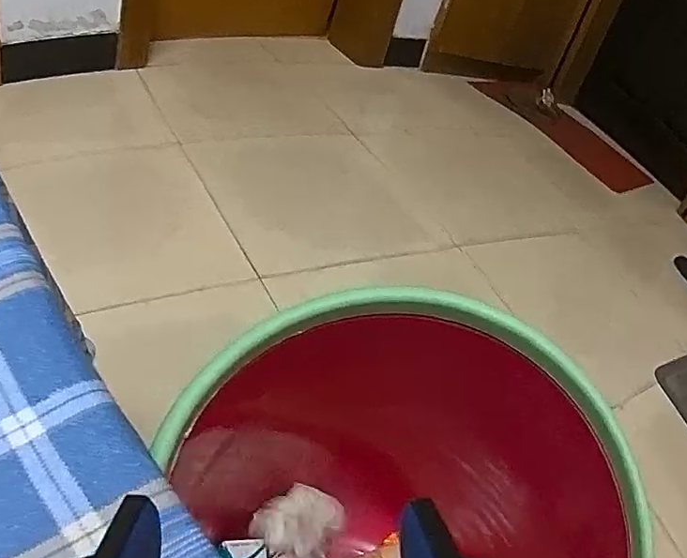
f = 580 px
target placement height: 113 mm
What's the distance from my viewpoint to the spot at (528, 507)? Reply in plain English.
The spot at (528, 507) appears at a camera distance of 0.315 metres.

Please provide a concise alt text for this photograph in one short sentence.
A gripper is positioned over a round red container with a green rim in a tiled room.

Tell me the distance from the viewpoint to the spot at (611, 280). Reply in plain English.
Seen from the camera, the spot at (611, 280) lies at a depth of 1.442 metres.

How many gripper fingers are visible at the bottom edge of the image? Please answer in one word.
Two

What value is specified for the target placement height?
113 mm

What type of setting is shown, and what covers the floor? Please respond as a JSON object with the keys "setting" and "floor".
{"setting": "indoor room", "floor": "beige tiles"}

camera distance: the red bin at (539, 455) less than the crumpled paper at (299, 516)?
yes

